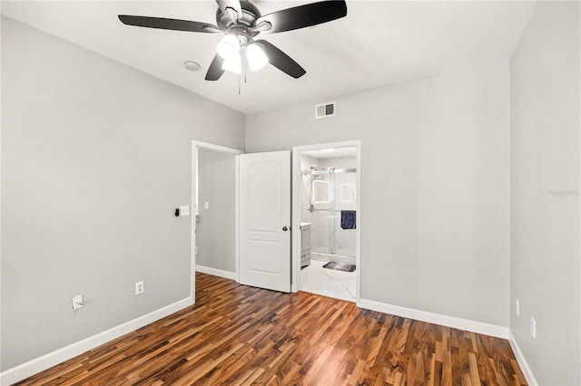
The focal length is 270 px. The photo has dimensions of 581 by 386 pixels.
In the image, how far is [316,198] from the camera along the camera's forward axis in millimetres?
6398

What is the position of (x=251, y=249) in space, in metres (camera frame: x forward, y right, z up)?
(4.12, -0.61, -0.87)

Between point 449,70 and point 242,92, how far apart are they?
2.40m

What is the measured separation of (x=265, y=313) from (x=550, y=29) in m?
3.45

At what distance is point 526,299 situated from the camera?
209 centimetres

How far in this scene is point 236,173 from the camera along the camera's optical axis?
14.0ft

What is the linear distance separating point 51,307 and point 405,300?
343 centimetres

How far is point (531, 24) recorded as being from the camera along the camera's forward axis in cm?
198

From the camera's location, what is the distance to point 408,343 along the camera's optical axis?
2.52 m

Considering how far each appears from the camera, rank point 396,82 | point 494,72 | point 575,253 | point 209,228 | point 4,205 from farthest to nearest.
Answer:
point 209,228, point 396,82, point 494,72, point 4,205, point 575,253

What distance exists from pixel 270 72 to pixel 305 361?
111 inches

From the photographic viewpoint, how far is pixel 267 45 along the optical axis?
1811 millimetres

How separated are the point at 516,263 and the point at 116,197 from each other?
375 centimetres

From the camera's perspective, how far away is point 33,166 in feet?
6.90

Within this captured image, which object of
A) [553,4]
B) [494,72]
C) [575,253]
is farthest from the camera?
[494,72]

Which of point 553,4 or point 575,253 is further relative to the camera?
point 553,4

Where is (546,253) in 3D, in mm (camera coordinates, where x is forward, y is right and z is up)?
(1679, 1606, -378)

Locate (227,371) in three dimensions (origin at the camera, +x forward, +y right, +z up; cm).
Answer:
(212, -50, -142)

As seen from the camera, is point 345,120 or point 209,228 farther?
point 209,228

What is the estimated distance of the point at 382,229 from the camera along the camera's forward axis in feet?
10.6

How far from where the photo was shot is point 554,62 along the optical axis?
5.18 feet

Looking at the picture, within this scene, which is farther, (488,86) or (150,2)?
(488,86)

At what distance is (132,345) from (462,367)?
113 inches
